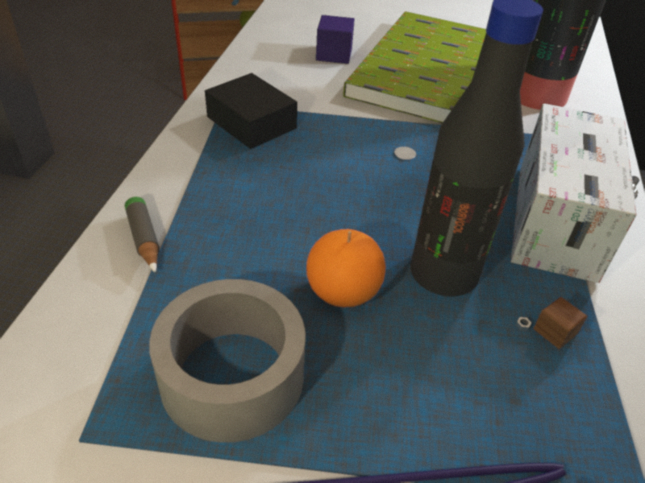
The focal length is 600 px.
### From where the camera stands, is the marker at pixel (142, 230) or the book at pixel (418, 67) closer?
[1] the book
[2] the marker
2

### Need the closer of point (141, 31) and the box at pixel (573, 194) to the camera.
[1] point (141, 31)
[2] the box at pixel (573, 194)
2

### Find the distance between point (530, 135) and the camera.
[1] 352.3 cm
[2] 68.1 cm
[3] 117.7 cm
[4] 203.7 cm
2

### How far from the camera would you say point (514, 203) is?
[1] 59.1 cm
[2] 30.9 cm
1

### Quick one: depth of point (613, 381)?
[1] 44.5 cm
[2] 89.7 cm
1

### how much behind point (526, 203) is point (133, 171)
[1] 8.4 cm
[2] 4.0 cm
1

